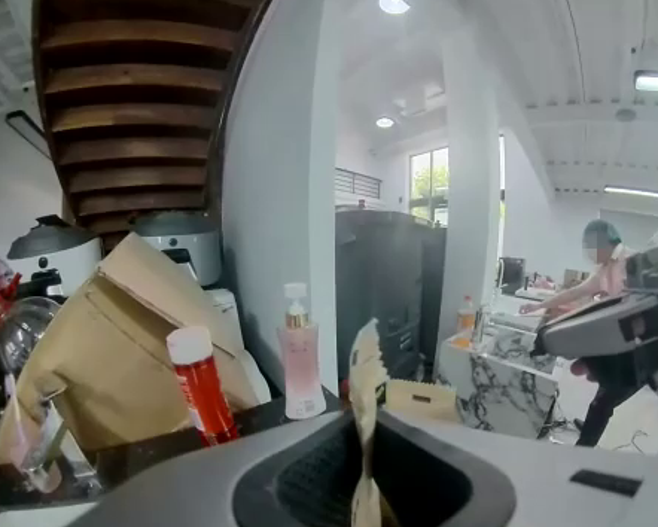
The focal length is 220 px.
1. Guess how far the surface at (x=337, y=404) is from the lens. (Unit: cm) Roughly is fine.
41 cm
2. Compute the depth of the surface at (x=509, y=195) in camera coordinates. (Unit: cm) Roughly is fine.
467 cm
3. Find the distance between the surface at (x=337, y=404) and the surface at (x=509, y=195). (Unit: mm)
6601 mm
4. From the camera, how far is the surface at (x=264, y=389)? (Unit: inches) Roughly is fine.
29 in
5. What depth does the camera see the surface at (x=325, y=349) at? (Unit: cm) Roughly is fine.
75 cm
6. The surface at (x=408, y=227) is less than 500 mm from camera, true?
no
